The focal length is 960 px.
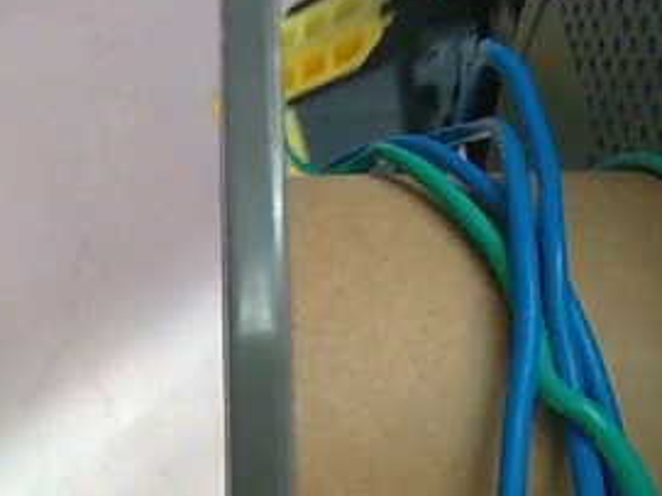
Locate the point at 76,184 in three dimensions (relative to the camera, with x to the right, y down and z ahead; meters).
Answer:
(-0.132, -0.033, 0.493)

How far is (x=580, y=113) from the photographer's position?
0.166 metres

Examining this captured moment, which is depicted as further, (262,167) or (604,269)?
(604,269)

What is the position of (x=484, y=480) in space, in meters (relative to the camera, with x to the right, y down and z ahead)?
(0.018, 0.027, 0.112)

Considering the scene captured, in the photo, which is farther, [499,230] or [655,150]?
[655,150]

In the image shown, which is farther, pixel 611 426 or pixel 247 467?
pixel 611 426

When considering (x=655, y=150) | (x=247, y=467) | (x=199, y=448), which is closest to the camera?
(x=247, y=467)

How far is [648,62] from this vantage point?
14.7 centimetres

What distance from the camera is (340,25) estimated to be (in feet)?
0.973

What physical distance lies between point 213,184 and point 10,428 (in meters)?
0.192

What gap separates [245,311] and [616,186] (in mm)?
94

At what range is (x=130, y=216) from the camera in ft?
1.677

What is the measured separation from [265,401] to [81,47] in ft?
1.641

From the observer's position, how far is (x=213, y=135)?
0.569 meters

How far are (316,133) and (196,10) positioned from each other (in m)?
0.324

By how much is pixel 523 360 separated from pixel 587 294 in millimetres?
15

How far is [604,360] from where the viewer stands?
0.118m

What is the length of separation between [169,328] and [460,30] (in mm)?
288

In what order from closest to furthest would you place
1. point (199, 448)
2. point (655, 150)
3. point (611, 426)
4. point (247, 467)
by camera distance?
point (247, 467)
point (611, 426)
point (655, 150)
point (199, 448)

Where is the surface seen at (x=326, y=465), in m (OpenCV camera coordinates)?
(-0.001, 0.024, 0.106)

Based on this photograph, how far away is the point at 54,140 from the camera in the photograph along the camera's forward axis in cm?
49.2

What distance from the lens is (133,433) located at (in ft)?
1.555

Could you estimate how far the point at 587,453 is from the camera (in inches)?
4.38
